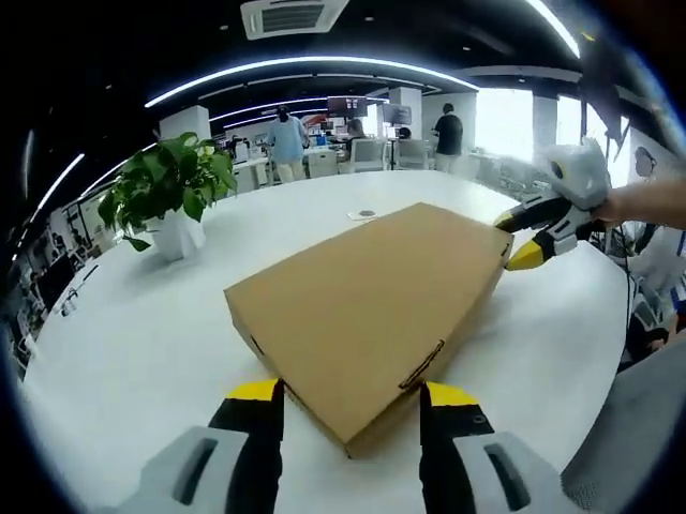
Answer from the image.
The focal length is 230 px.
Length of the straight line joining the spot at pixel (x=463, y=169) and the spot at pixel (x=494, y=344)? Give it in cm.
about 402.9 centimetres
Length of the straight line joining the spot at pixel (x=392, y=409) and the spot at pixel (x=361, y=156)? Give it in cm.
about 269.0 centimetres
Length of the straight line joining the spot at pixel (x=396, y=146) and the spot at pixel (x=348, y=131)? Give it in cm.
about 76.2 centimetres
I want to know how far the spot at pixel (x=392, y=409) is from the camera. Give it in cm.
about 9.7 centimetres
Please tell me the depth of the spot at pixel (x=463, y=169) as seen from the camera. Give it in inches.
about 128.3 inches
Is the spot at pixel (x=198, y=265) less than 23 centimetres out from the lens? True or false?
false
